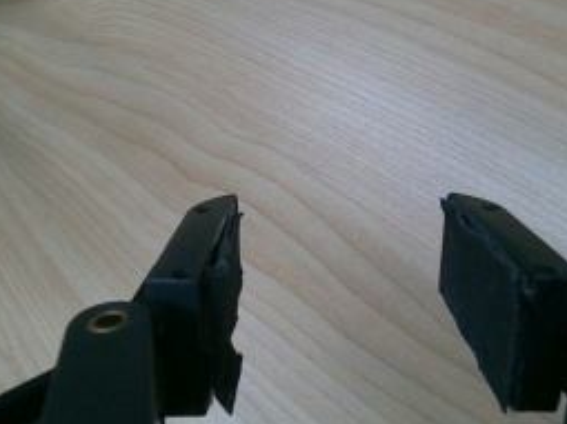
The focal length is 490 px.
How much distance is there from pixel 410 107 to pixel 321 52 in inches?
2.12

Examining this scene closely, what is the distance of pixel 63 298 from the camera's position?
8.44 inches

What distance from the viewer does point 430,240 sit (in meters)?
0.17

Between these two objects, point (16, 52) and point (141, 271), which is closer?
point (141, 271)

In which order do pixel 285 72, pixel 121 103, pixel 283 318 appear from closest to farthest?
pixel 283 318 < pixel 285 72 < pixel 121 103

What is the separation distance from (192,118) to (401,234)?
0.380 feet

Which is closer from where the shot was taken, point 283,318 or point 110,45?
point 283,318

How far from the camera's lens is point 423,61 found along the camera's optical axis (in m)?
0.20

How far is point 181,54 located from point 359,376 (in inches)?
7.20

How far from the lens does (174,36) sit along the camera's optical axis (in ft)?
0.85

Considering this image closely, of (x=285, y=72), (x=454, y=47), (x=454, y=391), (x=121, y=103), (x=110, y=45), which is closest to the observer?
(x=454, y=391)

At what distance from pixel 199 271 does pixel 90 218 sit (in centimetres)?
17.2

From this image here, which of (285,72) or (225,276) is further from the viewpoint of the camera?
(285,72)

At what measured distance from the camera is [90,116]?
256mm

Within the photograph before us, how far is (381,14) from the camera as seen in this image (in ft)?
0.72

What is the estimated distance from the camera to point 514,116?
180 millimetres

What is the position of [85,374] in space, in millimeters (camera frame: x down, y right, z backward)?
(20, -24, -59)

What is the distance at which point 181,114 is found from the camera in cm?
23.6

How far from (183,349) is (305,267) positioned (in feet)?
0.37

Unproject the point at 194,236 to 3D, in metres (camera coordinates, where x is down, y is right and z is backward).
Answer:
(0.004, -0.016, -0.087)

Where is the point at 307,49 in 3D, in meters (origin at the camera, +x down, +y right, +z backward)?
(-0.077, 0.012, -0.226)

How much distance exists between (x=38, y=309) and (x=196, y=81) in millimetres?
128

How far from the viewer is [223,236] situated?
0.09 meters
